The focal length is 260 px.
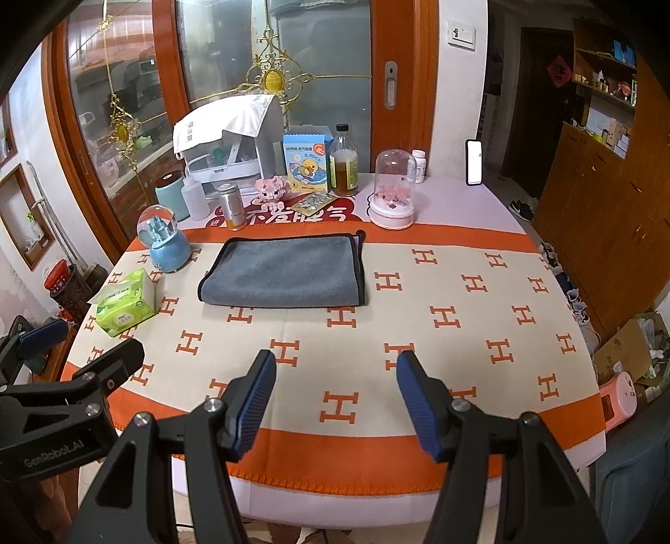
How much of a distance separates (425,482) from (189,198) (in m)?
0.785

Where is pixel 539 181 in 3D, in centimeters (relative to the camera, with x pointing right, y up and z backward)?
(218.5, 113.3, -191.5)

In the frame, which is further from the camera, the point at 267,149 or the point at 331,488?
the point at 267,149

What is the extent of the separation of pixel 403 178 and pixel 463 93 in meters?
0.444

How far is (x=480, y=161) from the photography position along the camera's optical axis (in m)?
0.689

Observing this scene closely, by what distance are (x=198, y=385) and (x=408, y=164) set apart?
553mm

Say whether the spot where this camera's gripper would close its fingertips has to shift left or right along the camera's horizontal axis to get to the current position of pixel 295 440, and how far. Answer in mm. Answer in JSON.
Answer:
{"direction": "left", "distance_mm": 53}

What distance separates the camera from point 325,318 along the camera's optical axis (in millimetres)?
409

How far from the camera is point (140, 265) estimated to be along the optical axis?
0.526 m

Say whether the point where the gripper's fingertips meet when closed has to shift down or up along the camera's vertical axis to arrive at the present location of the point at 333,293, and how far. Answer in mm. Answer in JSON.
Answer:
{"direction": "up", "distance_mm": 28}

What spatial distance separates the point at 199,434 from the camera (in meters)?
0.064

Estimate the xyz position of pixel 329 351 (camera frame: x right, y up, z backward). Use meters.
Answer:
(-0.009, -0.094, -0.370)

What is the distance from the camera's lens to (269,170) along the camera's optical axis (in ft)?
2.215

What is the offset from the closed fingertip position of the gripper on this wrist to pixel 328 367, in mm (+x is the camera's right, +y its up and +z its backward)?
(-11, -77, -224)

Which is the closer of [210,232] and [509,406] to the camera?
[509,406]

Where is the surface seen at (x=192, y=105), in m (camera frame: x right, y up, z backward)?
(-0.482, 0.614, -0.597)

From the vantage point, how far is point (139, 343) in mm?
112

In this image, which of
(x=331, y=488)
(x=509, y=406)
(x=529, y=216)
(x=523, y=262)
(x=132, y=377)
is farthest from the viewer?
(x=529, y=216)

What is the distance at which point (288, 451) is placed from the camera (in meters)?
0.273

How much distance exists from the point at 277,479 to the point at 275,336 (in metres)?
0.217

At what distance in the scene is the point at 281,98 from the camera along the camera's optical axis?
24.19 inches

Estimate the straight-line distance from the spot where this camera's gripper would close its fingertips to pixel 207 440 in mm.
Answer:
79

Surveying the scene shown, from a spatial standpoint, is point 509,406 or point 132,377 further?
point 132,377

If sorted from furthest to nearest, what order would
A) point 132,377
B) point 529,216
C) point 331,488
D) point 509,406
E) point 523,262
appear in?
point 529,216, point 523,262, point 132,377, point 509,406, point 331,488

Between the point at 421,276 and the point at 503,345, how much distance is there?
0.200 metres

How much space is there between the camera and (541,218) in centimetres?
168.3

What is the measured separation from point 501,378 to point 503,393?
0.026m
